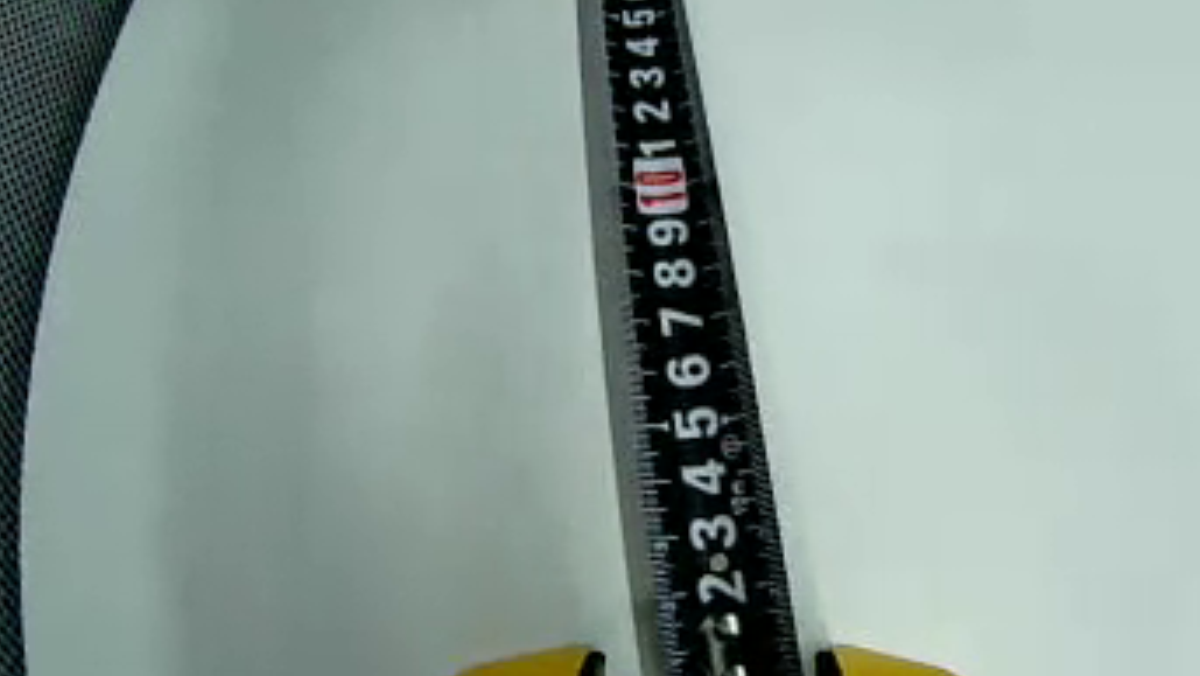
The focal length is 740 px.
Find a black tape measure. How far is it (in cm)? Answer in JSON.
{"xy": [687, 425], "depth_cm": 14.0}
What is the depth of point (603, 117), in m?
0.17
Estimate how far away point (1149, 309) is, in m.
0.16
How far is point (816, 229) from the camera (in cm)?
16.0
